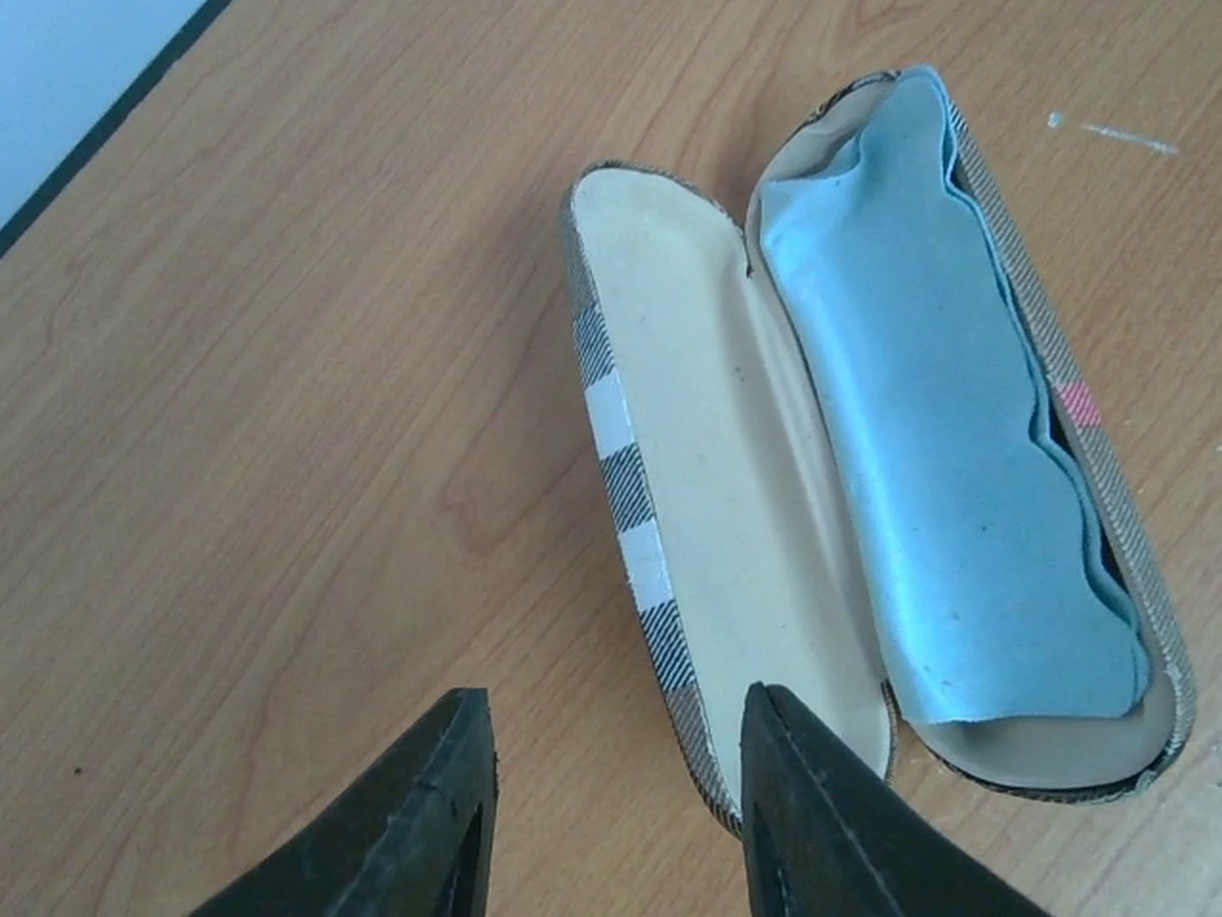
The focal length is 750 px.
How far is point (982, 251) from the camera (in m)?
0.15
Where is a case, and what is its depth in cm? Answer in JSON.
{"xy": [732, 488], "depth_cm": 18.6}
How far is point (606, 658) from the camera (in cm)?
19.5
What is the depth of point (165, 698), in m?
0.21
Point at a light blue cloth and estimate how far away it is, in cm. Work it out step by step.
Pixel: (1003, 612)
Opposite edges: (835, 157), (1038, 715)
Span in pixels = sqrt((1038 - 835)**2 + (715 - 157)**2) = 594 px
Actual span ~ 13.4 cm
Distance from the camera = focal length * actual span / span in pixels = 750 * 13.4 / 594 = 16.9 cm
